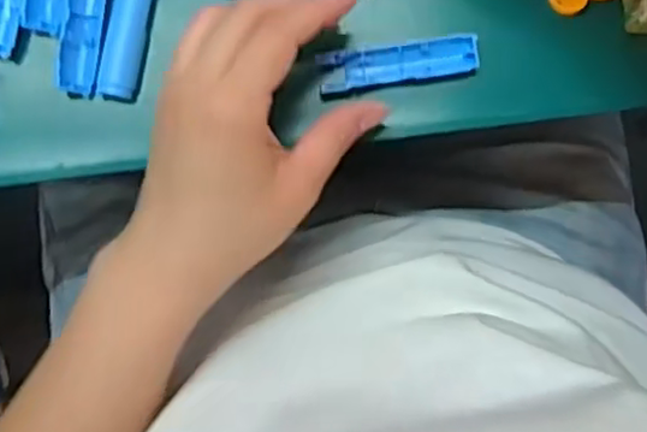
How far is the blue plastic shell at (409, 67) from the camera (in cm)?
38.4
